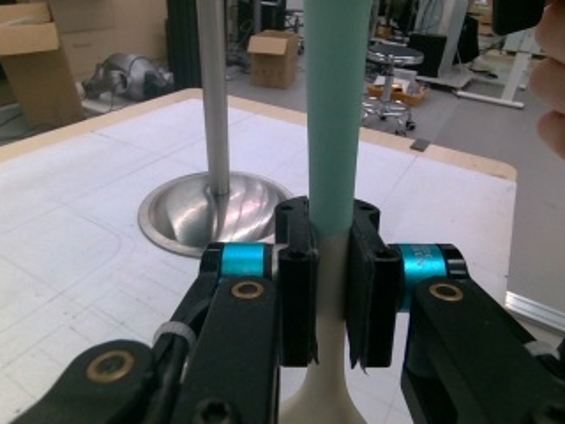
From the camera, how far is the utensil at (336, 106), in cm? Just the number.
7.5

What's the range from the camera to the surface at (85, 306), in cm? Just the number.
25.6

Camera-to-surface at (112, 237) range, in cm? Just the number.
31.9

